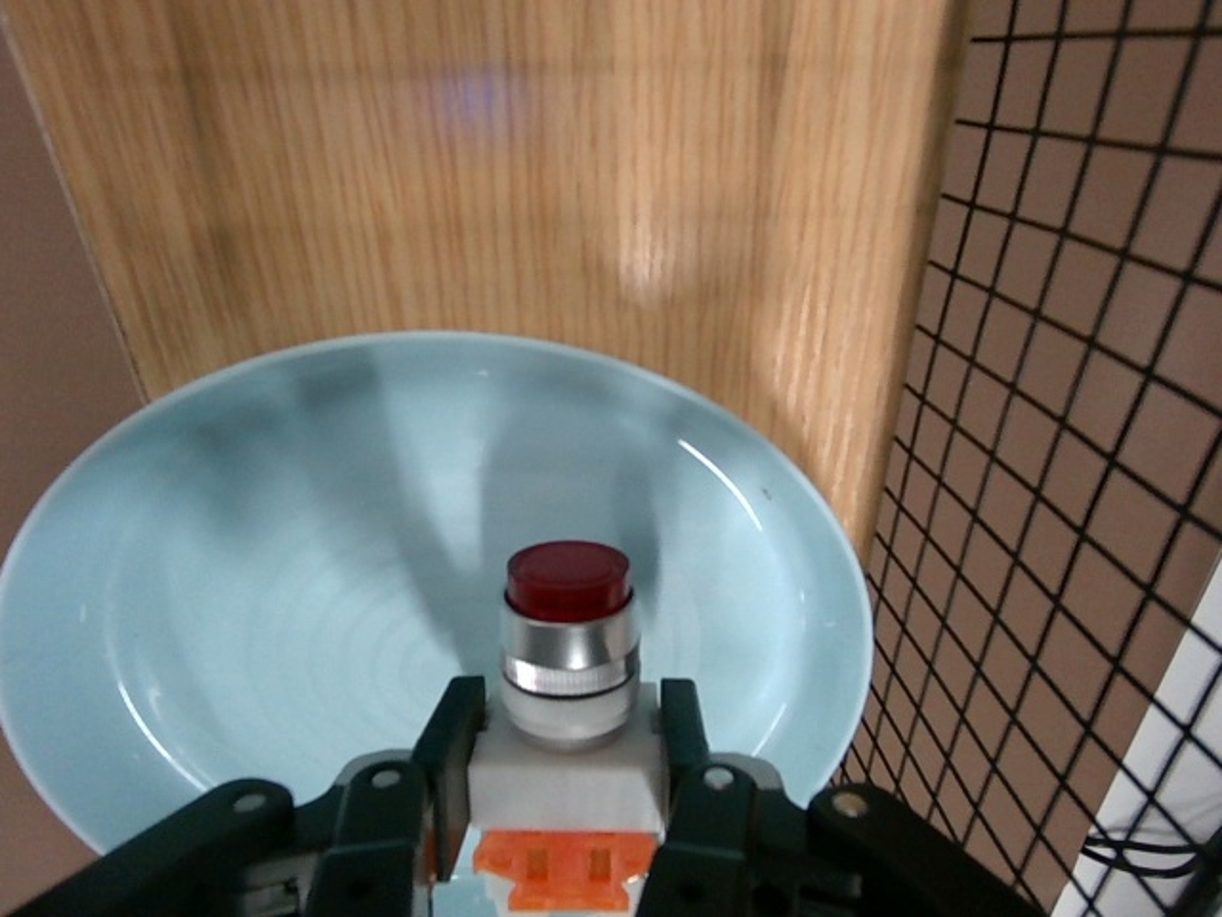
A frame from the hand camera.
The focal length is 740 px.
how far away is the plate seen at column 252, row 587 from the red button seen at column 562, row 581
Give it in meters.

Roughly 0.075 meters.

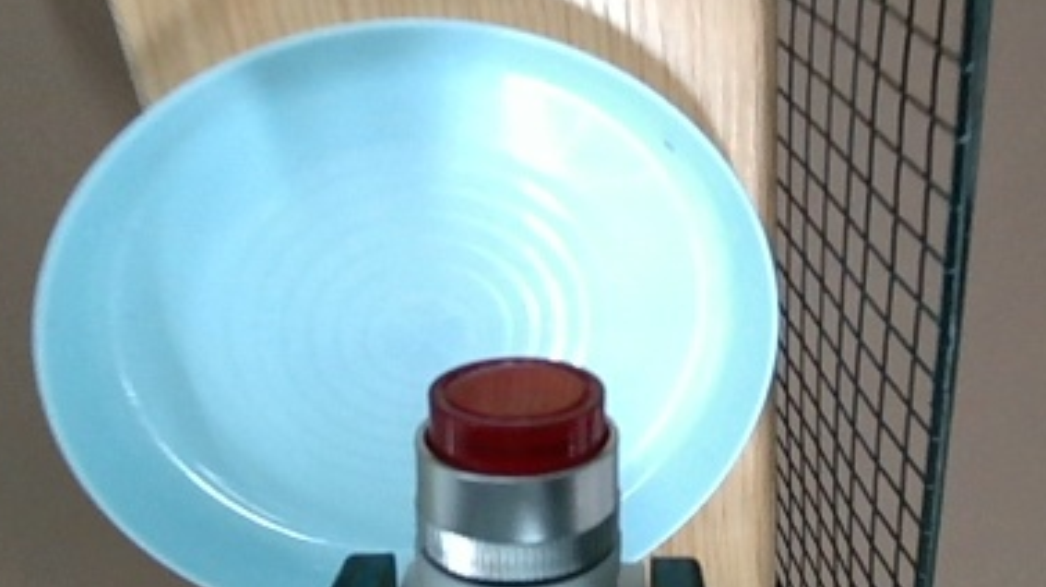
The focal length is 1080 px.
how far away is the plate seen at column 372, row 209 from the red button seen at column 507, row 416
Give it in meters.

Roughly 0.146 meters.

